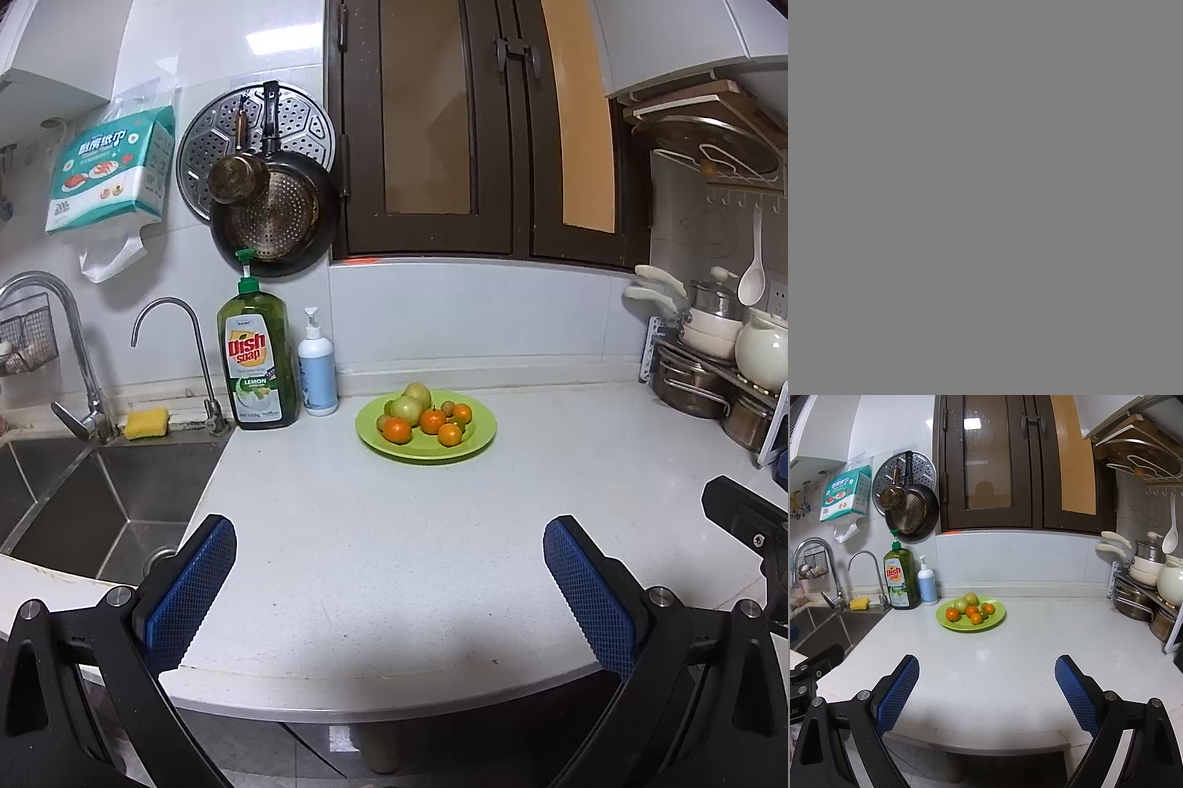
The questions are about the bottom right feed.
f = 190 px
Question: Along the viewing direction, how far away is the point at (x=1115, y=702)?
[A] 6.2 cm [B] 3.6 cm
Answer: [A]

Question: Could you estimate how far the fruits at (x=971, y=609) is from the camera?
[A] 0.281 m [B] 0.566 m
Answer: [B]

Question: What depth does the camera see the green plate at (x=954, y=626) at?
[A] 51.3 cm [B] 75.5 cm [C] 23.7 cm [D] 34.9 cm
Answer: [A]

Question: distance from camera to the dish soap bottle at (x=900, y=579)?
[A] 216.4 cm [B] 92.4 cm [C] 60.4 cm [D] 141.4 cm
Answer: [C]

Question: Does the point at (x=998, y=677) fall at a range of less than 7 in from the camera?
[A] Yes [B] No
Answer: [B]

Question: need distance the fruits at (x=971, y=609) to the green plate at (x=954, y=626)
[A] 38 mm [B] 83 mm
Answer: [B]

